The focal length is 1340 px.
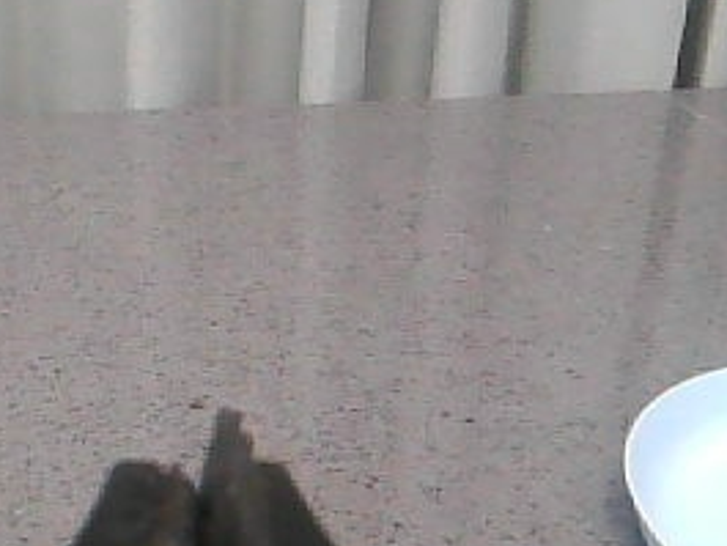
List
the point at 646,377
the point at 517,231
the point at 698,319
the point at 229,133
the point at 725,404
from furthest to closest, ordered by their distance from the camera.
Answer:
1. the point at 229,133
2. the point at 517,231
3. the point at 698,319
4. the point at 646,377
5. the point at 725,404

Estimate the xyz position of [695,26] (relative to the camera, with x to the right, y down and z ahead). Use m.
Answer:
(0.208, -0.157, 0.885)

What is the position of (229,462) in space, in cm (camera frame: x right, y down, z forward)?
(-1.2, 1.7, 12.0)

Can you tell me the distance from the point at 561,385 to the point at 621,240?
14.8cm

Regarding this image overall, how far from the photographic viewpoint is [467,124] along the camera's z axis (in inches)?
31.08

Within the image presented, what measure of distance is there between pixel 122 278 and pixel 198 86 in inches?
10.01

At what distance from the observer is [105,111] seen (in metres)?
0.790

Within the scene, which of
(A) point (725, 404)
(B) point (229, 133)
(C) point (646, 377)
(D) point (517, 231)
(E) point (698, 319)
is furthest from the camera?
(B) point (229, 133)

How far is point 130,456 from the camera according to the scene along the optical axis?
451mm

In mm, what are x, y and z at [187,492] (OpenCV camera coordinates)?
(-15, 19, 115)

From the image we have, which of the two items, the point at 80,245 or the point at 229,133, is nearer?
the point at 80,245

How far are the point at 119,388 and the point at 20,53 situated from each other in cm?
34.9

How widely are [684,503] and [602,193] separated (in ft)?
0.927

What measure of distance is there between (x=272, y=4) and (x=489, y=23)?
13.5cm

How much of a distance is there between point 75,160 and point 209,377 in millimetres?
244

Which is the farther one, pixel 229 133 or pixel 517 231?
pixel 229 133

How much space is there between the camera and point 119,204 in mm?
652

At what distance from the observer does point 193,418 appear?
476 millimetres

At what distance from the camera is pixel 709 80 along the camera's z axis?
0.895 metres

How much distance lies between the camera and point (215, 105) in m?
0.817

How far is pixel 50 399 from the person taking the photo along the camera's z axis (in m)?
0.481

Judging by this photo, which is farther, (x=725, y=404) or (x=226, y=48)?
(x=226, y=48)

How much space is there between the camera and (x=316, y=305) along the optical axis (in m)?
0.564
